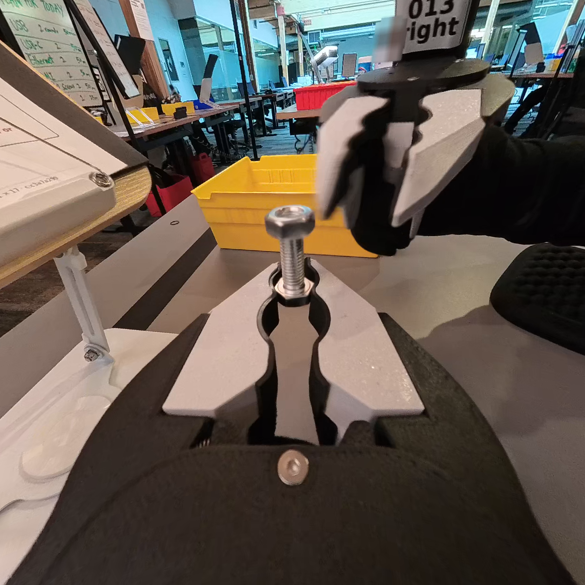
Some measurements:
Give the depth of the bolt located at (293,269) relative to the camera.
about 103 mm
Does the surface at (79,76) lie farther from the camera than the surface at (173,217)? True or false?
true
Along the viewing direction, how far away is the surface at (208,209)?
about 388 mm
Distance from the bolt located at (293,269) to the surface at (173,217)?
about 569 mm
